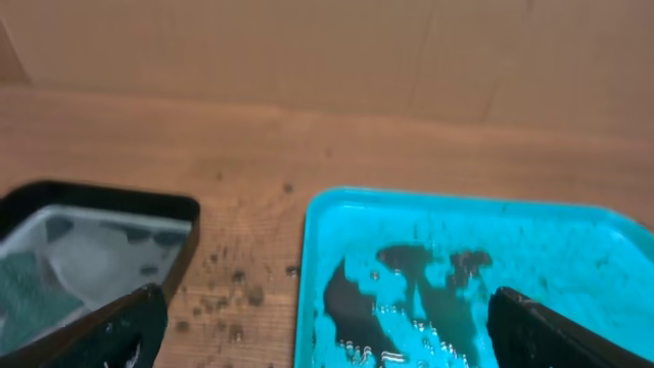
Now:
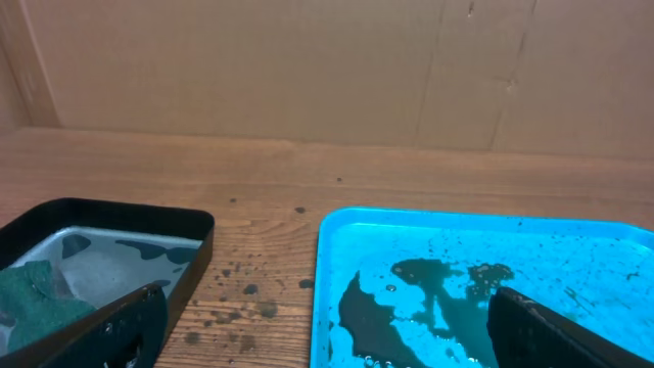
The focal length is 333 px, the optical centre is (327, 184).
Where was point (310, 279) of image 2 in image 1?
[296, 266]
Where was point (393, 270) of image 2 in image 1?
[378, 256]
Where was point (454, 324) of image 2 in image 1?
[432, 313]
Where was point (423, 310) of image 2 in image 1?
[404, 298]
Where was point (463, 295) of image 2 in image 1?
[443, 284]
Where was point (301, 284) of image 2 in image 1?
[288, 271]
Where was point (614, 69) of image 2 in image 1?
[619, 42]
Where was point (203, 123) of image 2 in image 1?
[186, 85]
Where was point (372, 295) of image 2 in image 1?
[356, 284]
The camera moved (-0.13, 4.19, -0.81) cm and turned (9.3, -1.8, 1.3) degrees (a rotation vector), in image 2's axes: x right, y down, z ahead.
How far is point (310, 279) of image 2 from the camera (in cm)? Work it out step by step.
Same point in image 1: (296, 266)
Lens distortion: small
Corrected for the turn = (296, 266) rotated by (-9.3, 1.8, -1.3) degrees = (308, 327)
Shift in y = 327 - 279 = 48 px
Pixels from centre = 327 - 184 = 143 px
Depth = (focal length * move down - pixels from centre * move ahead) / shift = (333 * 4.19 - 143 * (-0.81)) / 48 = (1395.27 - (-115.83)) / 48 = 1511.1 / 48 = 31.5 cm
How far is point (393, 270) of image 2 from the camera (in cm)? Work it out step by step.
Same point in image 1: (378, 256)
Lens distortion: small
Corrected for the turn = (378, 256) rotated by (-9.3, 1.8, -1.3) degrees = (394, 314)
Shift in y = 314 - 270 = 44 px
Pixels from centre = 314 - 184 = 130 px
Depth = (focal length * move down - pixels from centre * move ahead) / shift = (333 * 4.19 - 130 * (-0.81)) / 44 = (1395.27 - (-105.3)) / 44 = 1500.57 / 44 = 34.1 cm
